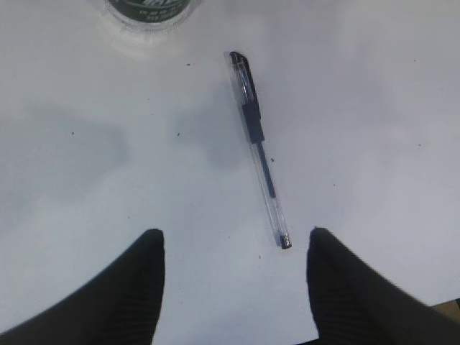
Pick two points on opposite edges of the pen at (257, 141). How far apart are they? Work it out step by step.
Real span ≈ 15.1 cm
Opposite edges: (236, 52), (283, 248)
Span in pixels = √((283 − 236)² + (248 − 52)²) = 202 px
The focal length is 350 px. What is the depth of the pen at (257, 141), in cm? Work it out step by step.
Distance = focal length × real span / span in pixels = 350 × 15.1 / 202 = 26.2 cm
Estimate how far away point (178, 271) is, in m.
0.254
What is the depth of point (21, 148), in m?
0.232
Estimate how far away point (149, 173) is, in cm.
25.1
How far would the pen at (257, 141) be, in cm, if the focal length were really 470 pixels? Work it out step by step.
Distance = focal length × real span / span in pixels = 470 × 15.1 / 202 = 35.1 cm
